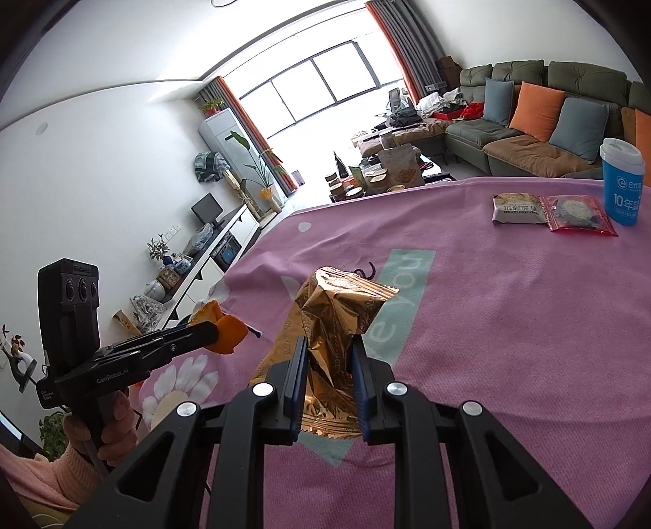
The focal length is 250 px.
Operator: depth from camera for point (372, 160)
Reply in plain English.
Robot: Measured from the camera, point (372, 160) is 138.9 centimetres away.
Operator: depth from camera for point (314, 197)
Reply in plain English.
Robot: Measured from the camera, point (314, 197) is 297.5 centimetres away.
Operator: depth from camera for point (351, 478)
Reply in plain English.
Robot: Measured from the camera, point (351, 478) is 10.7 centimetres away.
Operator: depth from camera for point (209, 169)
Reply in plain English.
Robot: Measured from the camera, point (209, 169) is 260.1 centimetres away.
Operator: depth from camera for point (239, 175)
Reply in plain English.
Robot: Measured from the camera, point (239, 175) is 296.0 centimetres away.
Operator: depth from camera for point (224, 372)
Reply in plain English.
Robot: Measured from the camera, point (224, 372) is 22.0 centimetres away.
